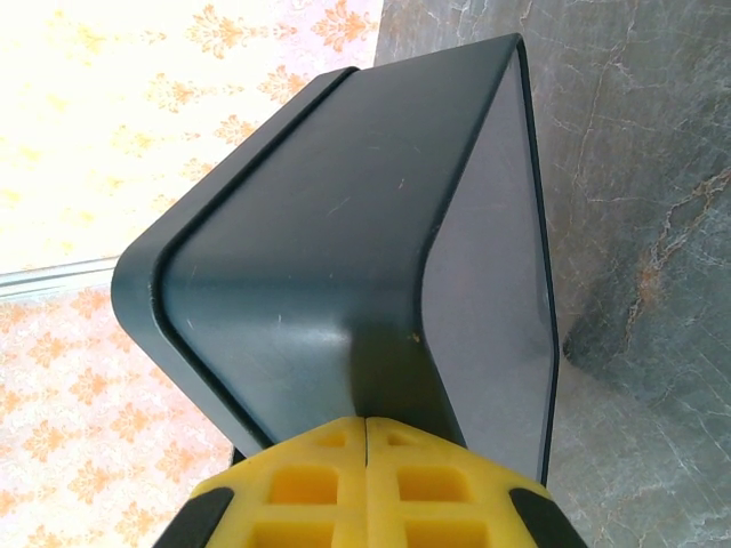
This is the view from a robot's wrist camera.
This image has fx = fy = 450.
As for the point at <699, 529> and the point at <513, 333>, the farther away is the point at <699, 529>.
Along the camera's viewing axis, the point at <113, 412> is 0.692 meters out.
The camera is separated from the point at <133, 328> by 0.097 meters.
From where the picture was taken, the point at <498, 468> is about 0.070 meters away.
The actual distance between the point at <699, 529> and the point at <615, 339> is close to 0.076 meters.
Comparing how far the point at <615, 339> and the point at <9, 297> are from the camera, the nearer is the point at <615, 339>.
